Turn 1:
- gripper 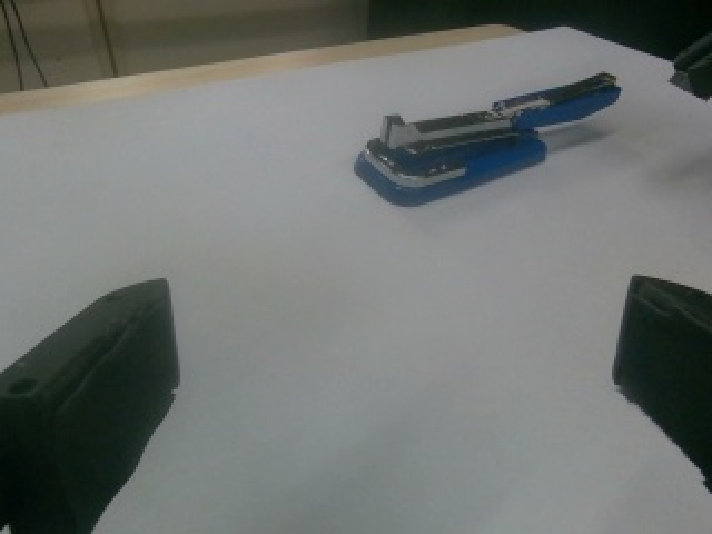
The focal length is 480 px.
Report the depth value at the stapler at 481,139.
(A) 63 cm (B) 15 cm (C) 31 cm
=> (C)
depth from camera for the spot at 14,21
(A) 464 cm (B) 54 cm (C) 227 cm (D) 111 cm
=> (D)
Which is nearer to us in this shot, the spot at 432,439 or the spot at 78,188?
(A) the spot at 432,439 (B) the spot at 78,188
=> (A)
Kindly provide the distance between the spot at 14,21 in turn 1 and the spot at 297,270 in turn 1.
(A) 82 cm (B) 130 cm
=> (B)
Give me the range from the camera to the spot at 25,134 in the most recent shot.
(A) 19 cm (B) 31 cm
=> (B)
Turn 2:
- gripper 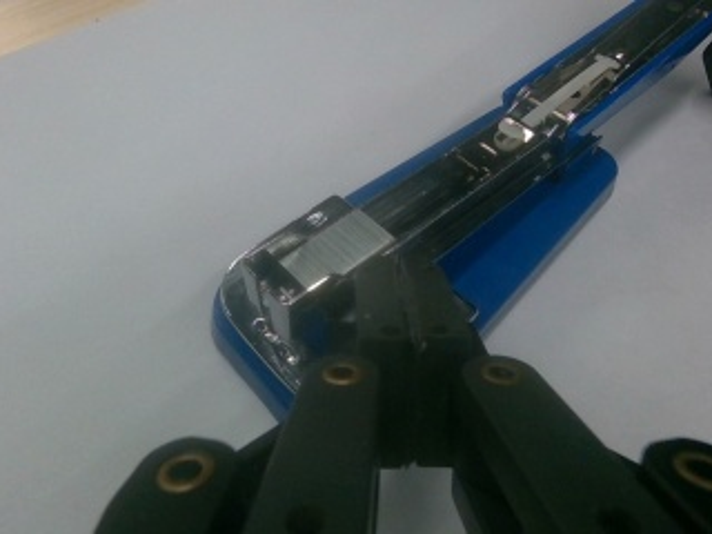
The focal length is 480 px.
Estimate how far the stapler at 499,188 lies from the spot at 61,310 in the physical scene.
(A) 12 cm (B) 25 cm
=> (A)
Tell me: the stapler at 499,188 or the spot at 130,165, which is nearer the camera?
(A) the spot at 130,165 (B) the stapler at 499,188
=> (B)
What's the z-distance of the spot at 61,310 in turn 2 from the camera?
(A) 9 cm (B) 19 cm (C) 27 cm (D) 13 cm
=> (D)
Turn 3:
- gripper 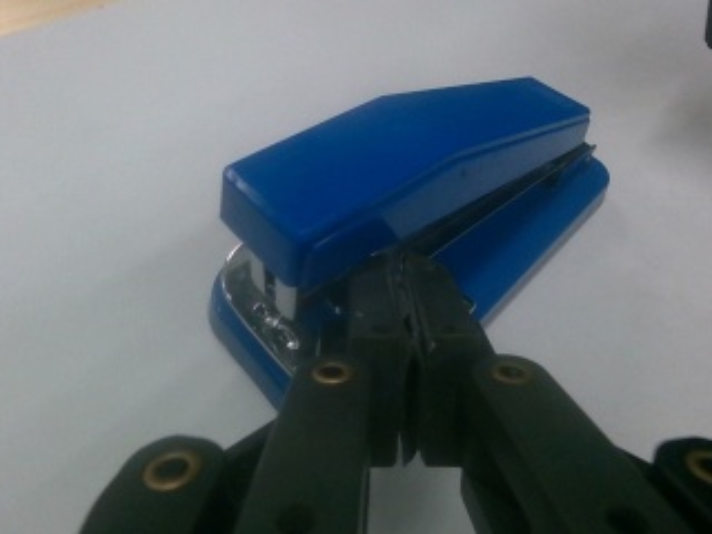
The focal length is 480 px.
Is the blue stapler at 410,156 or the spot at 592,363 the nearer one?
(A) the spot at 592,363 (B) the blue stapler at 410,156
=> (B)
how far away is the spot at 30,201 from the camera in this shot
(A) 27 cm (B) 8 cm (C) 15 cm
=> (C)
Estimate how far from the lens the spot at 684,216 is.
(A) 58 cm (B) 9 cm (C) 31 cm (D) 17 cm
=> (D)
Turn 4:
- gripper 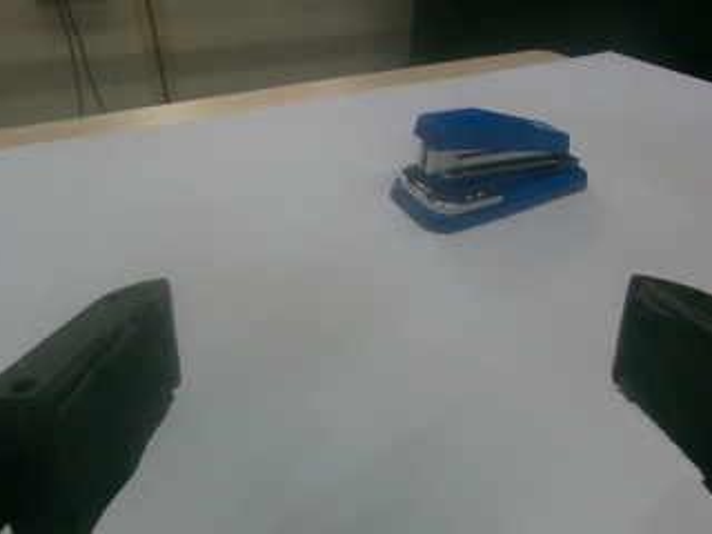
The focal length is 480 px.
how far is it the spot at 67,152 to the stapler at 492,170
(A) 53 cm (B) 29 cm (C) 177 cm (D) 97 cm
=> (B)
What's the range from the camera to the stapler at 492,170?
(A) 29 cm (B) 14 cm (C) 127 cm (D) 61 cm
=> (A)
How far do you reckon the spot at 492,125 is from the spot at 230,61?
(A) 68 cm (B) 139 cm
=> (B)
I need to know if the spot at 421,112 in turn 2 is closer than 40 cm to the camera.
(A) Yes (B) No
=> (A)
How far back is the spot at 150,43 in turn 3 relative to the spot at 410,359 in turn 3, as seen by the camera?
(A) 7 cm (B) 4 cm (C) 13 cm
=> (C)
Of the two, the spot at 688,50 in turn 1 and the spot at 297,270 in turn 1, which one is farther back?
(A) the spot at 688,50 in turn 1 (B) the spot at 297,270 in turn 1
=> (A)
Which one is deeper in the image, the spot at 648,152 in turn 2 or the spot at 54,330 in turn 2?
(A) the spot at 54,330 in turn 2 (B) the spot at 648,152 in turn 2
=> (B)
